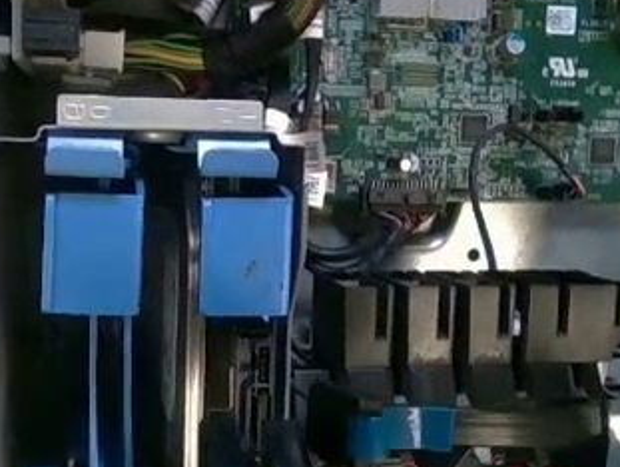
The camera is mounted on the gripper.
If I'm looking through this camera, how far away is the disk located at (226, 372)? Give it in centimeters. Number only.
18.4

How far is the spot at pixel (72, 226) from me, looking through this camera? Give it in centimeters. Number only.
16.3

I want to know how far the spot at pixel (302, 408) is from the camera. Give it in centimeters. Number only.
25.1

What's the depth of the spot at pixel (198, 248) in this frame? Give it in centimeters. Number only.
17.4

How far back from the lens is the spot at pixel (182, 226)? Give it in centimeters. Number only.
17.9

i need the depth for the spot at pixel (152, 244)
Give it in centimeters. Number only.
18.7

For this image, determine the depth of the spot at pixel (355, 304). Give it in centimeters. Number only.
25.1

From where this photo was taken, how far away is the spot at pixel (246, 416)? Give it in centimeters. Number only.
18.4

